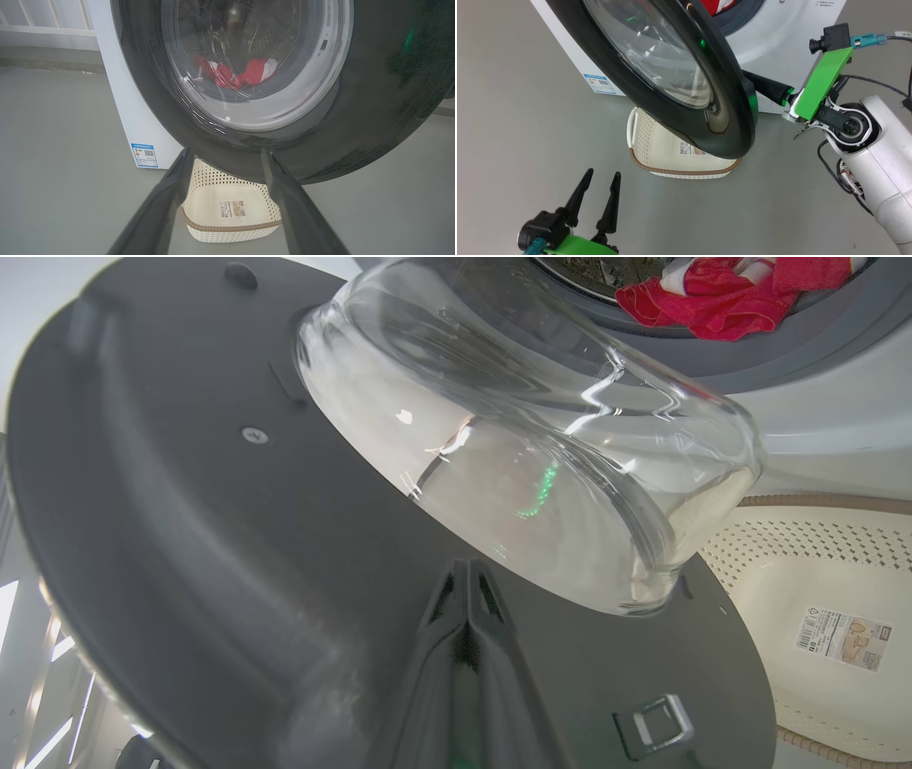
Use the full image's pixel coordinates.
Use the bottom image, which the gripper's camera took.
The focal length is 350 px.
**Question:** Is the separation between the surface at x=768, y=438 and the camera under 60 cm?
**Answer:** Yes.

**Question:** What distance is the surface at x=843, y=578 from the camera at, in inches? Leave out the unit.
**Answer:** 15.9

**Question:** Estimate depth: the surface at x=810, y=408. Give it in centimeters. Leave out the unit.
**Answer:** 25.8

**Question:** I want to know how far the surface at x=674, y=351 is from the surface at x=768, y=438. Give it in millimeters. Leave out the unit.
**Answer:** 119

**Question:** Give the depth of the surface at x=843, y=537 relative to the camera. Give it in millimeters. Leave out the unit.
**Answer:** 361

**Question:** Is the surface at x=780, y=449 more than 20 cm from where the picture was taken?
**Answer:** Yes.

